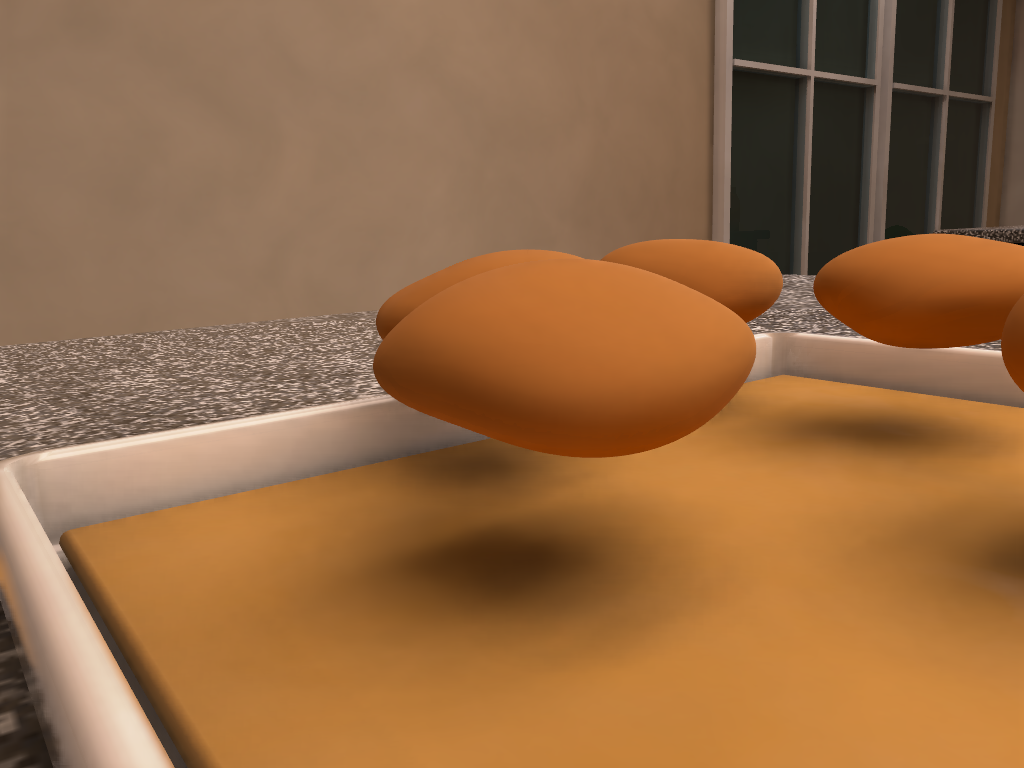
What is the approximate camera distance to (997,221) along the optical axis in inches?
201.83

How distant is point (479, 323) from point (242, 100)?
2.355 metres

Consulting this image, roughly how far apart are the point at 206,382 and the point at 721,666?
1.934 feet

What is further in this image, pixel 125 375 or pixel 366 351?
pixel 366 351

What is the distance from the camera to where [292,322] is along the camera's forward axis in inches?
44.81

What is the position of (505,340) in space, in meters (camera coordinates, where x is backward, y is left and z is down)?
(-0.173, 0.001, -0.009)

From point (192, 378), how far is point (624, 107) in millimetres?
2732

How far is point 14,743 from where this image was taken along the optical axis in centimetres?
19.7

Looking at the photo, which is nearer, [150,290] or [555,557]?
[555,557]

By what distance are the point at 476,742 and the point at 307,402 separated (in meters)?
0.456

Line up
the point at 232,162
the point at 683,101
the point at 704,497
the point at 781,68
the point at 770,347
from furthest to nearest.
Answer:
the point at 781,68, the point at 683,101, the point at 232,162, the point at 770,347, the point at 704,497

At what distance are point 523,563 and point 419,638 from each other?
0.167 ft

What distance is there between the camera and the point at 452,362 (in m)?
0.174

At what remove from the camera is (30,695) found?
0.679ft

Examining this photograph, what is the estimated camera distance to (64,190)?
2042mm

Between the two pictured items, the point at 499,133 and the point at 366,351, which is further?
the point at 499,133

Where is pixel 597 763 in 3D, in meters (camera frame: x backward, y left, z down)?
(-0.152, -0.016, 0.071)

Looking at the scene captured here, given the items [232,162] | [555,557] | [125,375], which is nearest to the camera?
[555,557]

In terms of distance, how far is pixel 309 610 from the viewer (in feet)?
0.714

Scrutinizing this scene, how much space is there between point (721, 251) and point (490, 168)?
248.8cm

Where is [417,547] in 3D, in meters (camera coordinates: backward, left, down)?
(-0.259, 0.030, 0.052)

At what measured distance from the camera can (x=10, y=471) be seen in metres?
0.277

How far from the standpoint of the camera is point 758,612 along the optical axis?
0.208 metres
